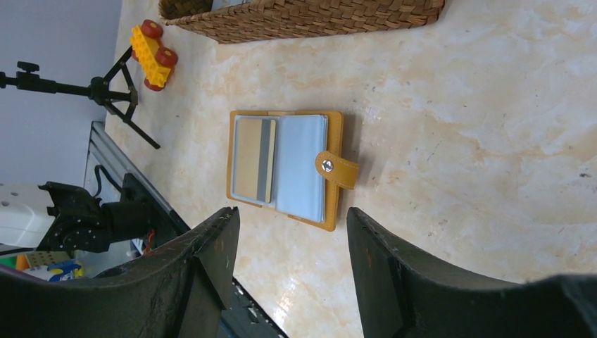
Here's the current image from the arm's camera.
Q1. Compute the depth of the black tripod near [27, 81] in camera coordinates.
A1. 40 centimeters

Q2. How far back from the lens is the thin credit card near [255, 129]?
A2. 32 centimeters

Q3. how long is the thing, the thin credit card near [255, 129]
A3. 9 centimeters

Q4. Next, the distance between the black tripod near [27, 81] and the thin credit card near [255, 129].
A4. 33 centimeters

